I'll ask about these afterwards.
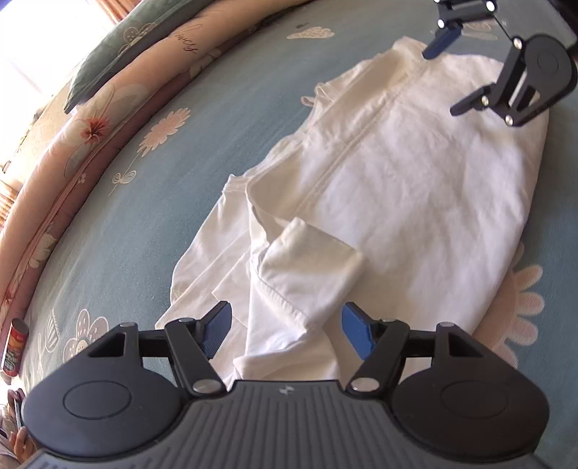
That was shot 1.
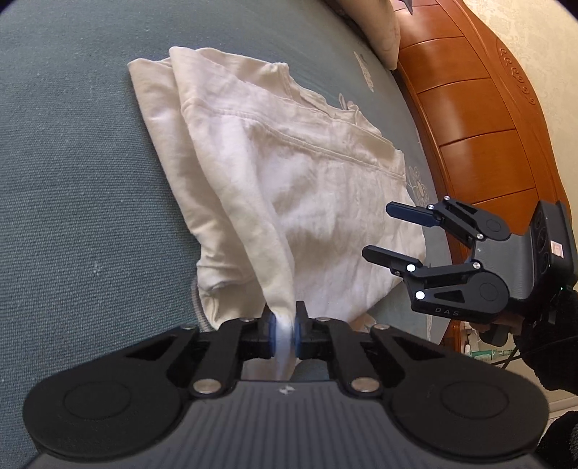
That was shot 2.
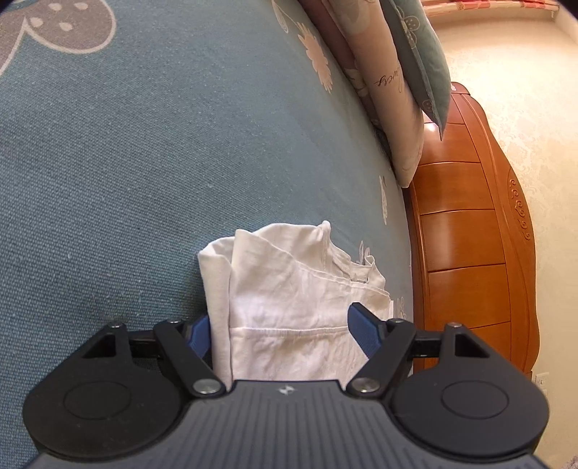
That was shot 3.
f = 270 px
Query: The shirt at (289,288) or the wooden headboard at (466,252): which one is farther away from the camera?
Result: The wooden headboard.
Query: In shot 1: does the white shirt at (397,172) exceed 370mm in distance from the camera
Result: No.
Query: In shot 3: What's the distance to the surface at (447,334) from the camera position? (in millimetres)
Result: Approx. 79mm.
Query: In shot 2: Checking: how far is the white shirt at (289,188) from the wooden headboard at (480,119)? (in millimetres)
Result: Approx. 1100mm.
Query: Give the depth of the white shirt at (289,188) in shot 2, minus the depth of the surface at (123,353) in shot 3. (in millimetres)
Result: 153mm.
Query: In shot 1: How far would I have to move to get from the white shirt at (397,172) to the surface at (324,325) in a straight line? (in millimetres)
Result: Approx. 148mm.
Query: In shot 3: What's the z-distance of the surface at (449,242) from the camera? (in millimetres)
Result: Approx. 1018mm.
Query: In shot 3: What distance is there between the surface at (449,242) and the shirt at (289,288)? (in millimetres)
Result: Approx. 1086mm.
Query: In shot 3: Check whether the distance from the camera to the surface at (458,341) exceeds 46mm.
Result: Yes.
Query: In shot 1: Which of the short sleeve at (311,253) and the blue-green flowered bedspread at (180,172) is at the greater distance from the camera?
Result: The blue-green flowered bedspread.
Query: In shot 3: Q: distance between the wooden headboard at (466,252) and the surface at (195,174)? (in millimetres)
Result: Approx. 1180mm.
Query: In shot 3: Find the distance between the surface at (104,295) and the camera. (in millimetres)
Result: Approx. 92mm.
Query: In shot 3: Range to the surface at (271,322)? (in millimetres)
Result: Approx. 168mm.
